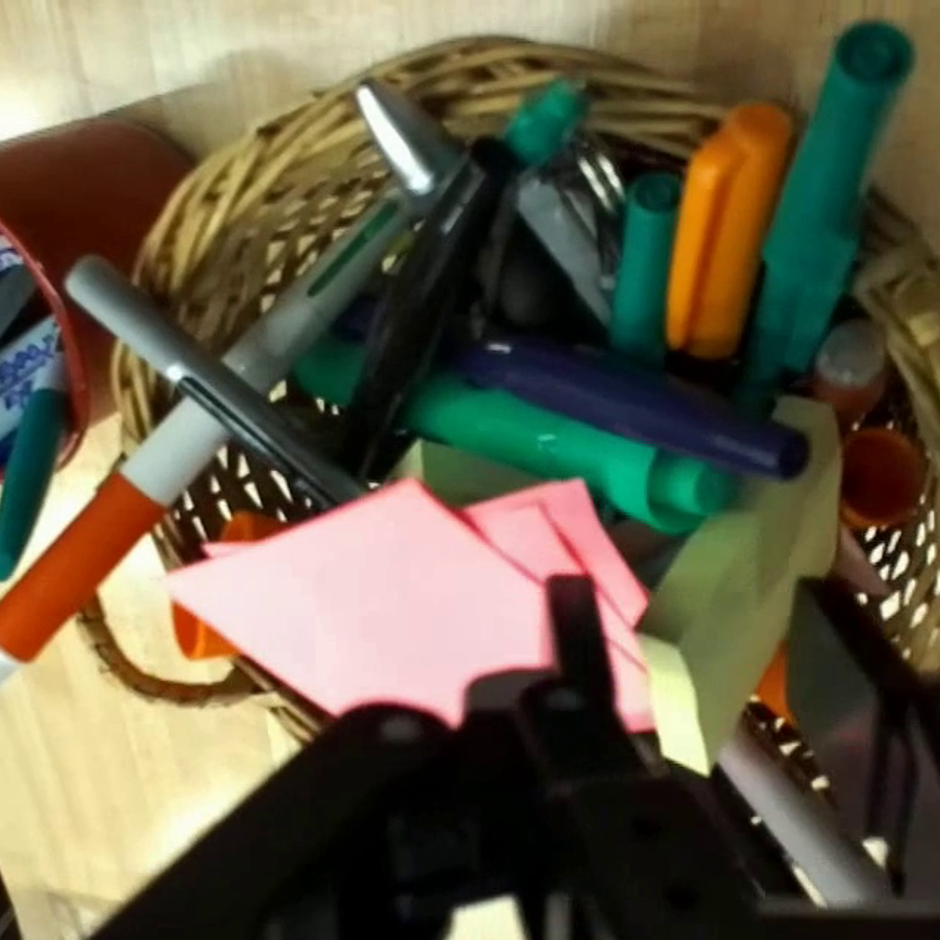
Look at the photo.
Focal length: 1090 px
**Question:** Let's figure out how wide the orange highlighter located at (737, 165) is.
**Answer:** ~1.2 centimetres

**Question:** Give the depth of the wicker basket relative to the camera.
**Answer:** ~19.5 centimetres

**Question:** Which is further into the scene, the purple pen located at (600, 394) or the orange highlighter located at (737, 165)?
**Answer:** the purple pen

